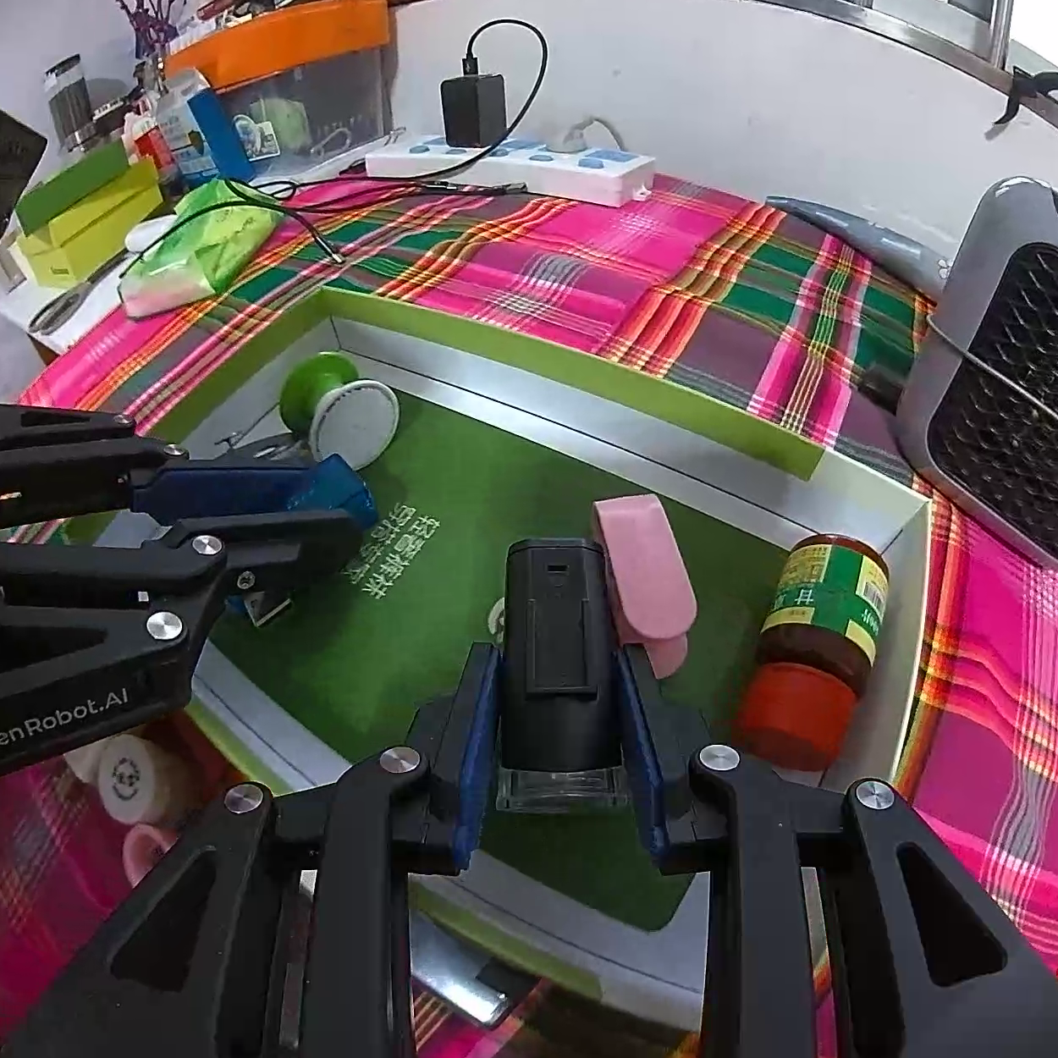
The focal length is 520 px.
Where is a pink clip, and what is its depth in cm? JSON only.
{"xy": [644, 578], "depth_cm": 12.0}
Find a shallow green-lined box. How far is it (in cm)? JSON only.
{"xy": [555, 358], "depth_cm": 15.9}
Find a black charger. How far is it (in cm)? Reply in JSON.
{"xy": [474, 112], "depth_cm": 31.2}
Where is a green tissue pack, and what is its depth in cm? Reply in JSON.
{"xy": [200, 244], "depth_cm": 24.5}
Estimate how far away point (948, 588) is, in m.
0.144
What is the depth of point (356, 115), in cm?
45.2
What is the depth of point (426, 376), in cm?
19.7
